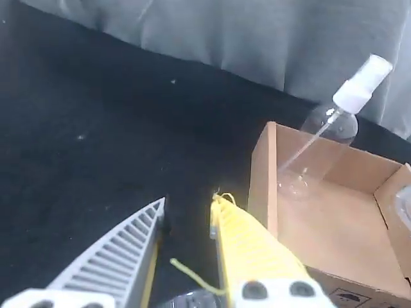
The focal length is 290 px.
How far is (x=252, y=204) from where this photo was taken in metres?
0.267

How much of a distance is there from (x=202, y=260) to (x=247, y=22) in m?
0.316

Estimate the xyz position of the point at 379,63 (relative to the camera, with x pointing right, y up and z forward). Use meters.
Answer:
(0.129, 0.062, 0.207)

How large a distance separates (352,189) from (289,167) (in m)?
0.100

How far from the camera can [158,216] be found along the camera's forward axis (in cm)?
11.7

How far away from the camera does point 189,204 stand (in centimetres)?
27.1

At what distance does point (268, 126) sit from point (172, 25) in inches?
9.57

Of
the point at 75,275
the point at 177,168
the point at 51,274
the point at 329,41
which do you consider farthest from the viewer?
the point at 329,41

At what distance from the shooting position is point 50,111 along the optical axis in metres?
0.322

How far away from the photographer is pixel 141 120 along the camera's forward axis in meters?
0.348

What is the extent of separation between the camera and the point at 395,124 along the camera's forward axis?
1.530 ft

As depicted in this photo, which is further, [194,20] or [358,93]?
[194,20]

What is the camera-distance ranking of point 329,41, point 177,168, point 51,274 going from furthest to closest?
point 329,41 > point 177,168 > point 51,274

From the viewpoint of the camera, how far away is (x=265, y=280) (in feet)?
0.261

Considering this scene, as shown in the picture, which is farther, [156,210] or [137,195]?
[137,195]

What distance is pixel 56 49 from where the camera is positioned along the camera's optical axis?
415 millimetres

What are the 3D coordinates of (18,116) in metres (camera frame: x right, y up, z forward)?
(-0.186, 0.034, 0.303)

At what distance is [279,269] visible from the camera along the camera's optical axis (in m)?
0.084

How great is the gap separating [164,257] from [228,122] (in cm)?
21.4

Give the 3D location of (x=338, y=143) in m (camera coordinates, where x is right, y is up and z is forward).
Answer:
(0.120, 0.006, 0.251)

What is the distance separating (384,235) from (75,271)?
308mm

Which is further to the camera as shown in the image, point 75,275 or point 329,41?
point 329,41

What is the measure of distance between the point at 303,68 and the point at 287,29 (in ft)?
0.207
